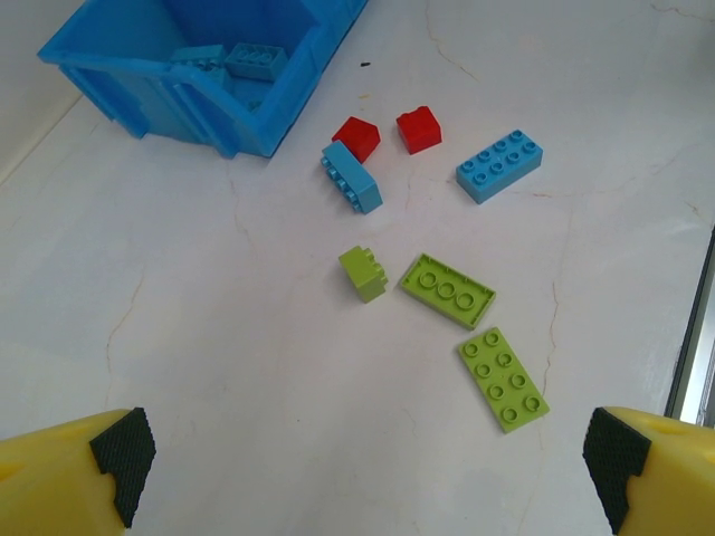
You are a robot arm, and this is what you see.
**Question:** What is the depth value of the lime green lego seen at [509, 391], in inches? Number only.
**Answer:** 11.2

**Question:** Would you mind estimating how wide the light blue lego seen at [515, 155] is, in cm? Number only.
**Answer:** 3.5

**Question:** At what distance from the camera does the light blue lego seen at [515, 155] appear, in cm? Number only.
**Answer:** 35.3

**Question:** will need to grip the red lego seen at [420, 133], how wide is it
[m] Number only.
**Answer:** 0.034

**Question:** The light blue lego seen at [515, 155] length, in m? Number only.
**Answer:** 0.067

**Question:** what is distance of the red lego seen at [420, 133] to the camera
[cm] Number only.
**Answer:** 38.6

